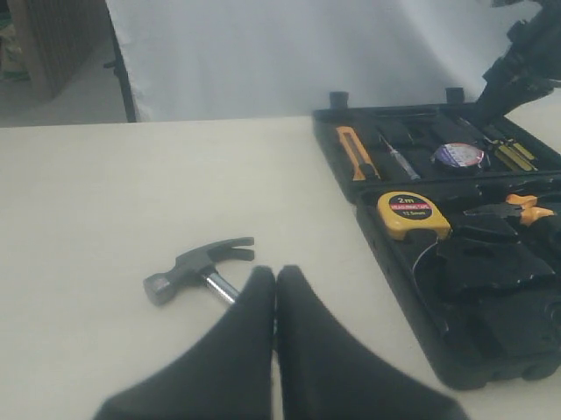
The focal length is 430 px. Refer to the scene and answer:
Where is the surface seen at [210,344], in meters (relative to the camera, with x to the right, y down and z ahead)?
(-0.012, 0.027, 0.076)

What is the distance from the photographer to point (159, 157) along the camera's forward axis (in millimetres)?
543

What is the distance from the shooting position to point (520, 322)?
1.057 ft

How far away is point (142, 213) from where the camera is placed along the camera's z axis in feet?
1.49

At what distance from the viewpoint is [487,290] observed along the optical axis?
0.34 meters

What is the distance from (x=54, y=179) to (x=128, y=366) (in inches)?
10.62

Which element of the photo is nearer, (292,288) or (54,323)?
(292,288)

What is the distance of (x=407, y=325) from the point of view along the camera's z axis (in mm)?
353

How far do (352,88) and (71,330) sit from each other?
533 millimetres

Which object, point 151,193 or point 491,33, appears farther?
point 491,33

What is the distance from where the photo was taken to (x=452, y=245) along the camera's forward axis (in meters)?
0.38

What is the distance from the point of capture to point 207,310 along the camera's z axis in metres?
0.35

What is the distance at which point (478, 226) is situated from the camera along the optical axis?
397mm

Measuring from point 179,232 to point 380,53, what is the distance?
1.421ft

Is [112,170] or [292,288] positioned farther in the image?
[112,170]

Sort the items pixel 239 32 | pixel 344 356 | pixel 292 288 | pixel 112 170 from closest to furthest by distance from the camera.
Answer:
pixel 344 356, pixel 292 288, pixel 112 170, pixel 239 32

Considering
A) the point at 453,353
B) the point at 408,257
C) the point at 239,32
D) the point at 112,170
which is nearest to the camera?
the point at 453,353

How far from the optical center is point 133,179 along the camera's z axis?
0.50m

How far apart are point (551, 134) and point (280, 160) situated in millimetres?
414

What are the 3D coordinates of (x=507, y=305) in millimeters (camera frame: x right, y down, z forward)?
(175, 89, 334)

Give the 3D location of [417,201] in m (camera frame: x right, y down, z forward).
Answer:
(0.135, 0.011, 0.421)

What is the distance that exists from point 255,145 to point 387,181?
0.19 m

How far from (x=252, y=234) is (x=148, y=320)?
130 mm
